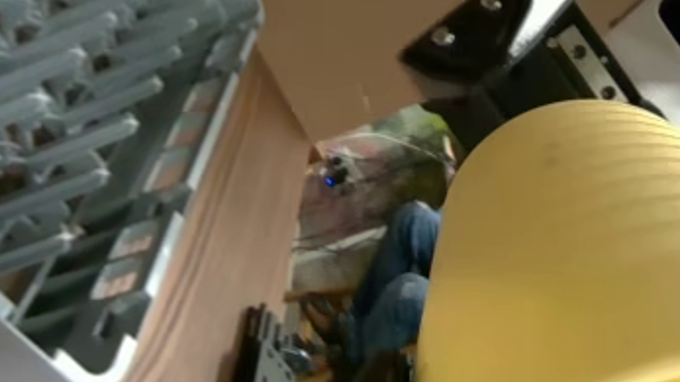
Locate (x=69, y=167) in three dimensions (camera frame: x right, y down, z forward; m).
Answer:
(-0.180, -0.017, 0.452)

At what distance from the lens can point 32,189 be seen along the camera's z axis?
0.392 meters

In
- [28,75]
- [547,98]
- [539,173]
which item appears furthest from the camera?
[28,75]

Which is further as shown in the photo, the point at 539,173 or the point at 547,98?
the point at 547,98

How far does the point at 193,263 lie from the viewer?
59.0 centimetres

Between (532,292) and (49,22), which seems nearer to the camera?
(532,292)

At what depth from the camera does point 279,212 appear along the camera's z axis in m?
0.796

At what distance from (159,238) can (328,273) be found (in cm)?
189.2

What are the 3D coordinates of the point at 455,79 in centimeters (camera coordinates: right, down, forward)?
(3.6, -3.5, 19.5)

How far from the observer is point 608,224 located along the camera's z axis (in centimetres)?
7.2

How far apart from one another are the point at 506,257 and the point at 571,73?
179 millimetres

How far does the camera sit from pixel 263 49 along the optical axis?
0.895 metres

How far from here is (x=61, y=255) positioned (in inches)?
16.61

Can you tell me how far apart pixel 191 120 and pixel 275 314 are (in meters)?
0.246

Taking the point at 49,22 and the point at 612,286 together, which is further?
the point at 49,22

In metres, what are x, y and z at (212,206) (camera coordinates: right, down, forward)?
(-0.124, 0.015, 0.653)

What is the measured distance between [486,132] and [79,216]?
1.021ft

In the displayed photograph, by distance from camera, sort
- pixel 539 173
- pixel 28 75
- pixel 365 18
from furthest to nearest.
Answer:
1. pixel 365 18
2. pixel 28 75
3. pixel 539 173

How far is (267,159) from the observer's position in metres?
0.812

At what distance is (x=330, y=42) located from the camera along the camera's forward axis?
2.887 feet

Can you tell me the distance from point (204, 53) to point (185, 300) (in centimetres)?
22.1

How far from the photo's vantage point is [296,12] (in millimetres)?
858

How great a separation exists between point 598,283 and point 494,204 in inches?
1.35
